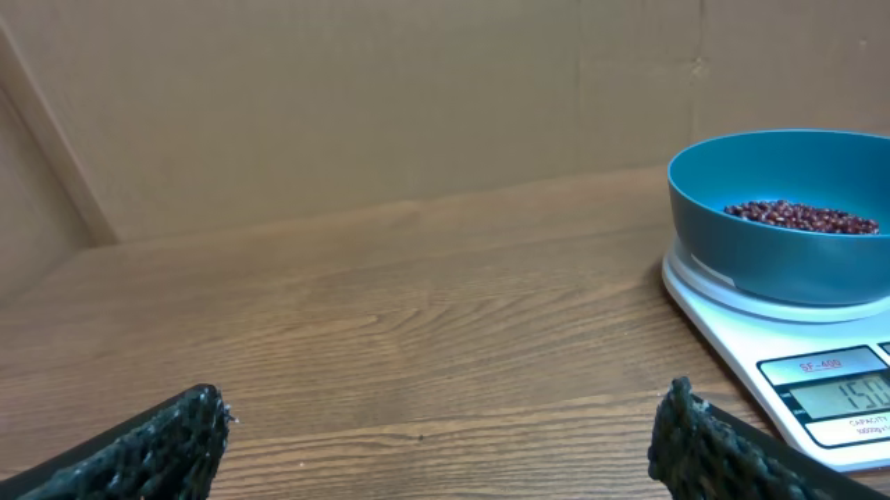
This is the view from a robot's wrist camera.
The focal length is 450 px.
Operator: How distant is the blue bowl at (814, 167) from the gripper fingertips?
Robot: Close to 0.403 m.
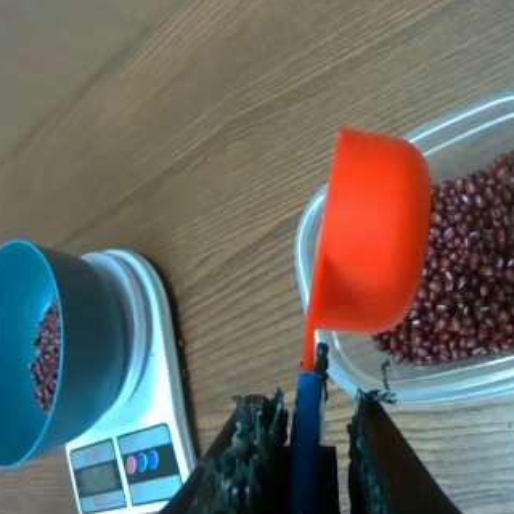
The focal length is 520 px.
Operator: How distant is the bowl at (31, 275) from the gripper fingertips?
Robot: Close to 0.436 m.
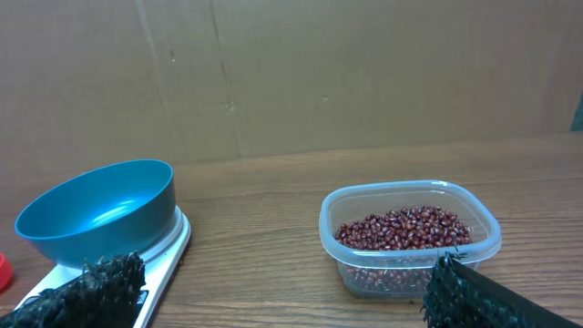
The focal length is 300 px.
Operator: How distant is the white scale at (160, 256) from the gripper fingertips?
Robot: Close to 0.309 m.
